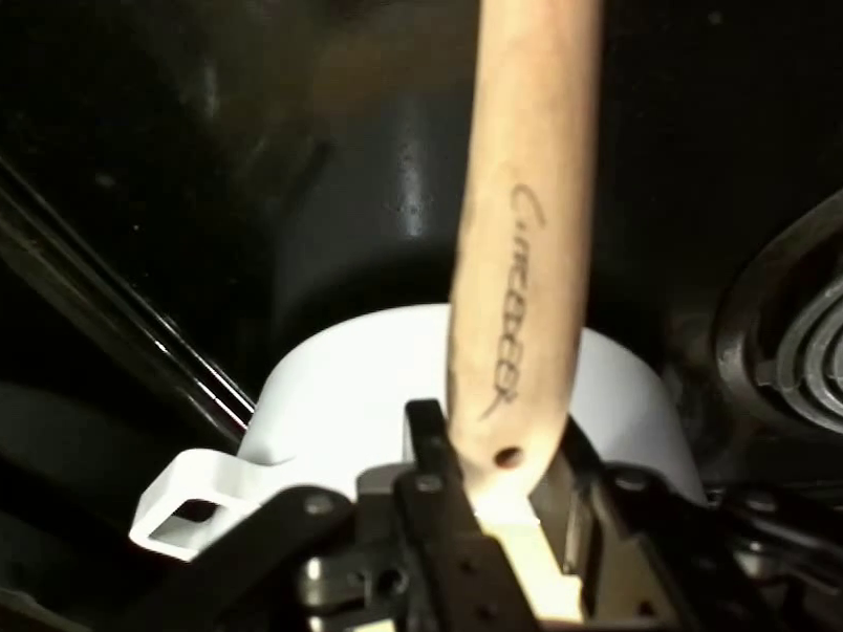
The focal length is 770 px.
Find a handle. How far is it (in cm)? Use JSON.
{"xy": [521, 270], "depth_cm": 13.9}
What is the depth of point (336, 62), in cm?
26.1
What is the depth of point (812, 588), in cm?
11.4
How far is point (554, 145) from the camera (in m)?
0.135
